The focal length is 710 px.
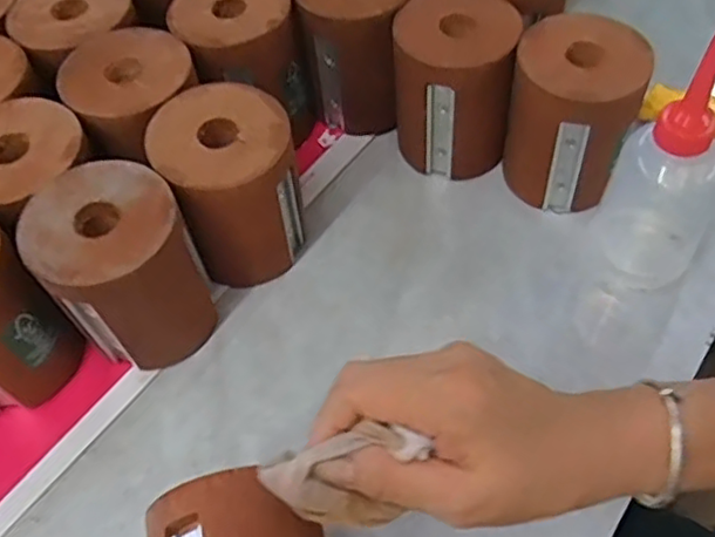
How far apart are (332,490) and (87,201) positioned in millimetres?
207

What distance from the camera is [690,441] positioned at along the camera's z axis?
10.78 inches

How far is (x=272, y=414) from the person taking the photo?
0.414m

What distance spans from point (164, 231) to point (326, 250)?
0.141 metres

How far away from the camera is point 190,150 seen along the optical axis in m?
0.396

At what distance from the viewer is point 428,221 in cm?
49.2

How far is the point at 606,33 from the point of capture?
1.396 feet

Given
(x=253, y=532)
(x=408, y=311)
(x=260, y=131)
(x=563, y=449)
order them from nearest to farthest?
(x=563, y=449)
(x=253, y=532)
(x=260, y=131)
(x=408, y=311)

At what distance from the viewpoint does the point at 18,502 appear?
1.301 feet

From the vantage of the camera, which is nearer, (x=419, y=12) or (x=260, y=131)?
(x=260, y=131)

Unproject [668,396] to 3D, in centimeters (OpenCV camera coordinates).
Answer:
(12.7, 5.2, 28.3)

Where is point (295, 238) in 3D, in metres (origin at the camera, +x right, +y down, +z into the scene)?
(-0.040, -0.019, 0.468)

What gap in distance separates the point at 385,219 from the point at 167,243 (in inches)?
6.98

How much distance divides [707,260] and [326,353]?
0.252 metres

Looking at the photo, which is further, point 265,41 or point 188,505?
point 265,41

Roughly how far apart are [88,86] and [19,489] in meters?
0.234

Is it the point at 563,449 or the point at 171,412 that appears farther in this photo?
the point at 171,412

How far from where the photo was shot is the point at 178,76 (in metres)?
0.436

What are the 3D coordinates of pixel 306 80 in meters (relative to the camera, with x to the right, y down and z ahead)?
(-0.036, -0.132, 0.507)

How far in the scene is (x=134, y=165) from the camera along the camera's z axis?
0.391 metres

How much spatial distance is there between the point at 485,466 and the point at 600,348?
0.611 feet

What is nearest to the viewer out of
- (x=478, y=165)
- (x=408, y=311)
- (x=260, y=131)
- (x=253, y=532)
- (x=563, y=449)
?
(x=563, y=449)

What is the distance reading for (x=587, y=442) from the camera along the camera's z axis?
0.268 meters
